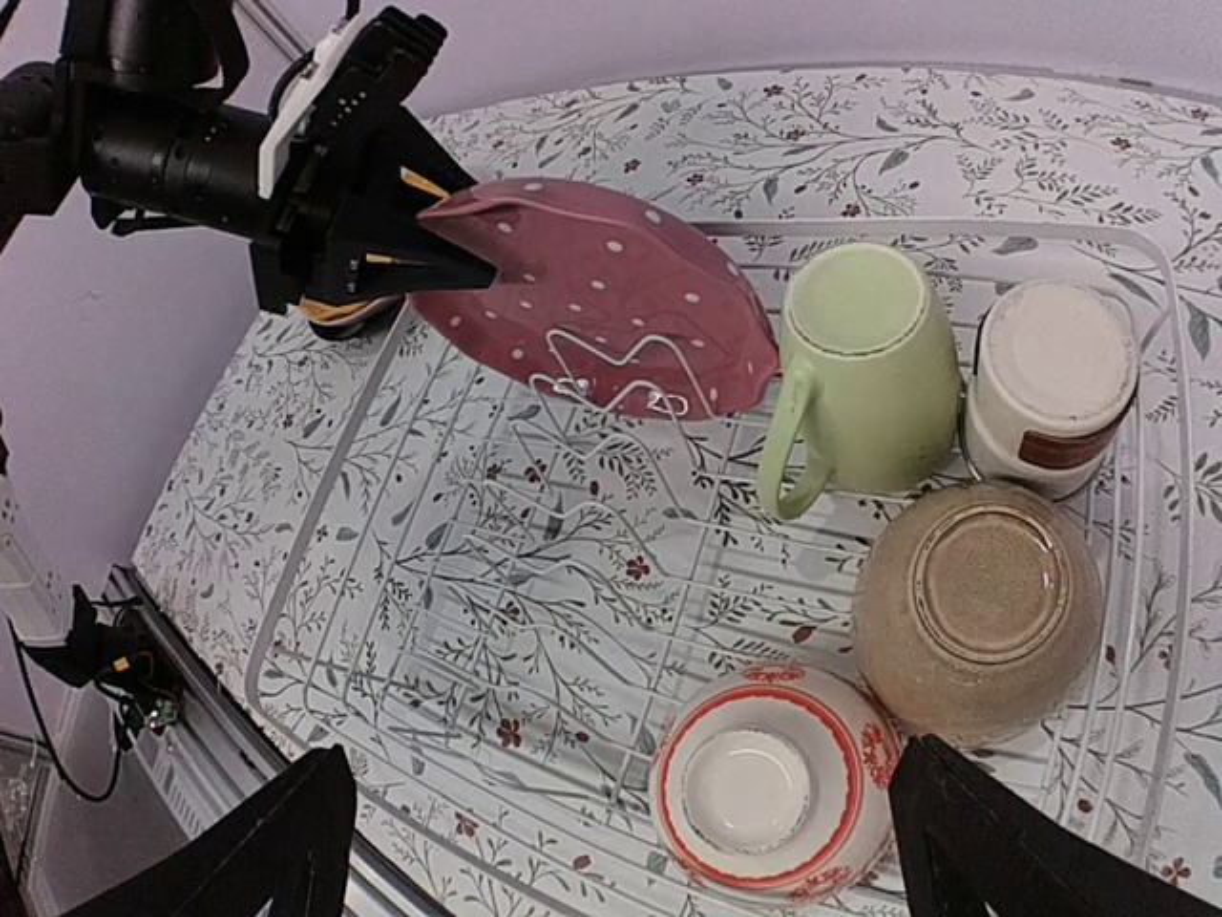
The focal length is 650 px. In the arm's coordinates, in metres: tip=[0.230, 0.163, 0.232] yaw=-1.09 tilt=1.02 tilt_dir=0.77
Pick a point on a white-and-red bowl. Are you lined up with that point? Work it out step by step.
White-and-red bowl: at (774, 765)
Going straight down, the gripper lands at: (793, 777)
Offset right in the picture ≈ -0.008 m
Offset up in the picture ≈ 0.005 m
Picture right, in the arm's axes = (cos(yaw), sin(yaw)) = (cos(-1.09), sin(-1.09)) = (0.462, -0.887)
Picture up, in the arm's axes = (-sin(yaw), cos(yaw)) = (0.887, 0.462)
Move = offset right × picture right + offset up × picture up = -0.008 × (0.462, -0.887) + 0.005 × (0.887, 0.462) = (0.001, 0.009) m
Goal = tip + move = (0.230, 0.163) + (0.001, 0.009) = (0.231, 0.172) m
Length of the move = √(0.001² + 0.009²) = 0.009 m
Lined up (within 0.02 m)? 0.009 < 0.02, so yes
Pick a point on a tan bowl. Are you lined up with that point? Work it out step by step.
Tan bowl: at (978, 606)
Going straight down, the gripper lands at: (793, 777)
Offset right in the picture ≈ 0.073 m
Offset up in the picture ≈ 0.049 m
Picture right, in the arm's axes = (cos(yaw), sin(yaw)) = (cos(-1.09), sin(-1.09)) = (0.462, -0.887)
Picture up, in the arm's axes = (-sin(yaw), cos(yaw)) = (0.887, 0.462)
Move = offset right × picture right + offset up × picture up = 0.073 × (0.462, -0.887) + 0.049 × (0.887, 0.462) = (0.077, -0.042) m
Goal = tip + move = (0.230, 0.163) + (0.077, -0.042) = (0.307, 0.121) m
Length of the move = √(0.077² + (-0.042)²) = 0.088 m
Lined up (within 0.02 m)? 0.088 ≥ 0.02, so no
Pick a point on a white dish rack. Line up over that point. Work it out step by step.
White dish rack: at (524, 572)
Going straight down, the gripper lands at: (793, 777)
Offset right in the picture ≈ -0.170 m
Offset up in the picture ≈ 0.133 m
Picture right, in the arm's axes = (cos(yaw), sin(yaw)) = (cos(-1.09), sin(-1.09)) = (0.462, -0.887)
Picture up, in the arm's axes = (-sin(yaw), cos(yaw)) = (0.887, 0.462)
Move = offset right × picture right + offset up × picture up = -0.170 × (0.462, -0.887) + 0.133 × (0.887, 0.462) = (0.039, 0.212) m
Goal = tip + move = (0.230, 0.163) + (0.039, 0.212) = (0.269, 0.375) m
Length of the move = √(0.039² + 0.212²) = 0.216 m
Already lined up (within 0.02 m)? 0.216 ≥ 0.02, so no
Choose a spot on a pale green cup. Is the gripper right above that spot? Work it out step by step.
Pale green cup: at (871, 383)
Going straight down, the gripper lands at: (793, 777)
Offset right in the picture ≈ 0.052 m
Offset up in the picture ≈ 0.130 m
Picture right, in the arm's axes = (cos(yaw), sin(yaw)) = (cos(-1.09), sin(-1.09)) = (0.462, -0.887)
Picture up, in the arm's axes = (-sin(yaw), cos(yaw)) = (0.887, 0.462)
Move = offset right × picture right + offset up × picture up = 0.052 × (0.462, -0.887) + 0.130 × (0.887, 0.462) = (0.139, 0.014) m
Goal = tip + move = (0.230, 0.163) + (0.139, 0.014) = (0.369, 0.177) m
Length of the move = √(0.139² + 0.014²) = 0.140 m
Lined up (within 0.02 m)? 0.140 ≥ 0.02, so no
